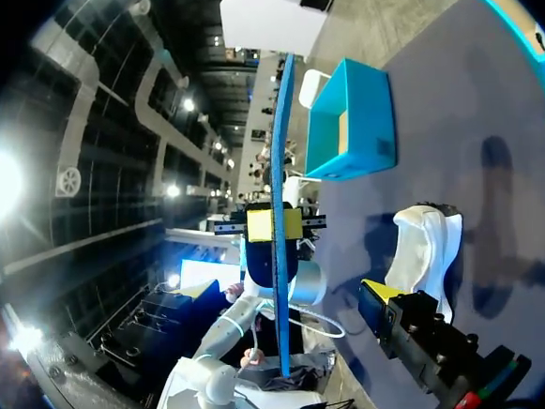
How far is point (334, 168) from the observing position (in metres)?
0.539

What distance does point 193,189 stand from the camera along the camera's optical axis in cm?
723.6

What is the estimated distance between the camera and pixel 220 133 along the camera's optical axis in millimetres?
7348

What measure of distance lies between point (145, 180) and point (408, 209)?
21.821 feet

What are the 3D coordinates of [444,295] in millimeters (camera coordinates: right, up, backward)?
(278, -150, -205)

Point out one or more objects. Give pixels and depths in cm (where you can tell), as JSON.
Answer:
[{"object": "insole", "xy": [280, 216]}, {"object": "shoe", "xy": [428, 252], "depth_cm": 20.7}]

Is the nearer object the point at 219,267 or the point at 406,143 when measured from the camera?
the point at 406,143

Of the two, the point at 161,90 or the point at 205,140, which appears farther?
the point at 205,140

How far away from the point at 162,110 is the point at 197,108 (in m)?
1.877

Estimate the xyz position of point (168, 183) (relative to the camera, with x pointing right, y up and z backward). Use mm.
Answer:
(-3761, 774, -6399)

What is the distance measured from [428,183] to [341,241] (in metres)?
0.436

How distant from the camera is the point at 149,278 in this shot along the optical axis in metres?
5.656

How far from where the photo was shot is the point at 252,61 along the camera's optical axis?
5.783 m

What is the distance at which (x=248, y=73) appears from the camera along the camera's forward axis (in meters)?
6.165

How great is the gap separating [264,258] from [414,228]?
8.90 inches

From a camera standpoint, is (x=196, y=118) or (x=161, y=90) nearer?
(x=161, y=90)

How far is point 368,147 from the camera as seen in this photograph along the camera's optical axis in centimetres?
40.0

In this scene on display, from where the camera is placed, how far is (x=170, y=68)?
4.689 metres
